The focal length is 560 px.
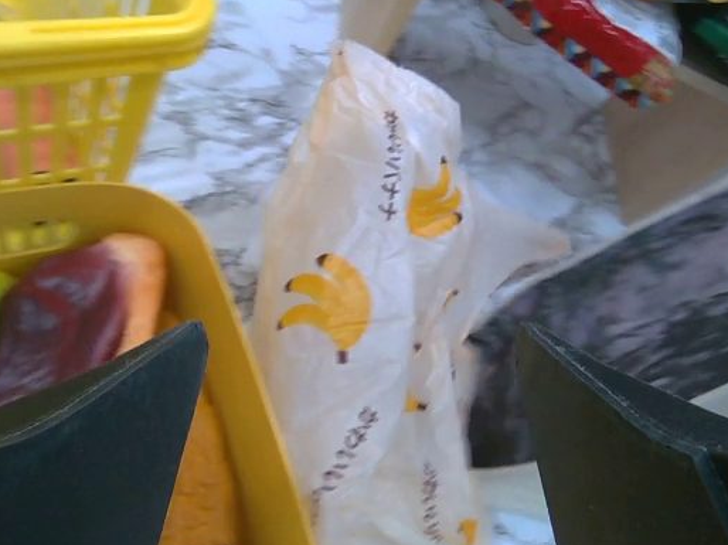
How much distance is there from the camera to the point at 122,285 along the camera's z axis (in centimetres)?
33.2

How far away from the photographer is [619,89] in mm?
423

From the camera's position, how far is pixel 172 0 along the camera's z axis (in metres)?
0.240

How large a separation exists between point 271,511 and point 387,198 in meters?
0.186

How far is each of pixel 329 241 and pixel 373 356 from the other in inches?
2.74

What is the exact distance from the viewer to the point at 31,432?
0.079m

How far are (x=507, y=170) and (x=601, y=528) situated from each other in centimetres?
57.6

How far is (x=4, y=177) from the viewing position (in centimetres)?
28.3

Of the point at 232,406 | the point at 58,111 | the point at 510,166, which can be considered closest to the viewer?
the point at 58,111

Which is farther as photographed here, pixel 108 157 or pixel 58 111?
pixel 108 157

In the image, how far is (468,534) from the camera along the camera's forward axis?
37.2 cm

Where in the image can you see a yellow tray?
(238, 401)

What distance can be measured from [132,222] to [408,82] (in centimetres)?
19.0

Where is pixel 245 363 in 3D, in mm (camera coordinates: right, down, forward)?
(-65, 50, 309)

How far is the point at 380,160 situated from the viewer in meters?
0.319

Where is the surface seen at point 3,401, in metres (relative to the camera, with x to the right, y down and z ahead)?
(-0.177, 0.063, 0.276)

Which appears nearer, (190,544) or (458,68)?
(190,544)

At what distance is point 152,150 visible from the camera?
0.468 m
